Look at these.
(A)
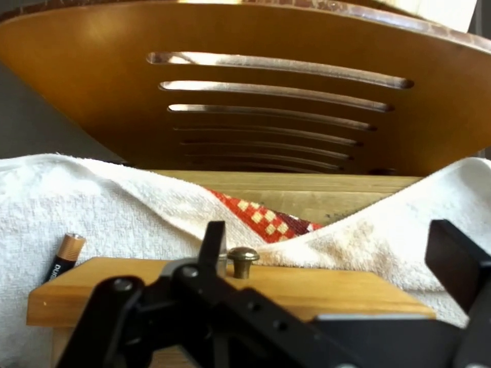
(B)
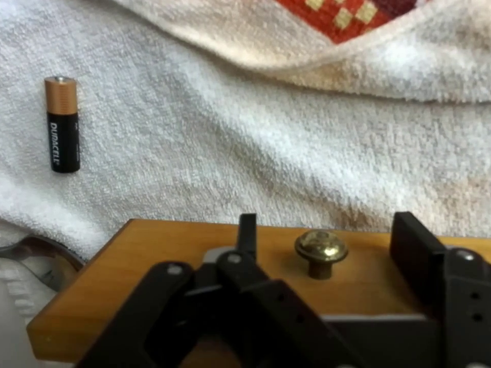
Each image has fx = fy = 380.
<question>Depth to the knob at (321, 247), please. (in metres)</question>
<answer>Roughly 0.152 m.</answer>
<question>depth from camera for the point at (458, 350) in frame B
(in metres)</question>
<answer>Roughly 0.073 m.</answer>
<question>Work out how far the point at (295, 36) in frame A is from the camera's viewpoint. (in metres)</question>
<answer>Roughly 0.271 m.</answer>
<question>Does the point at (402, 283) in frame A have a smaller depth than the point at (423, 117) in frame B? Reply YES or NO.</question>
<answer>NO.</answer>
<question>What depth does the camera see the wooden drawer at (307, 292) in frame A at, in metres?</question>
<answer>Roughly 0.218 m.</answer>
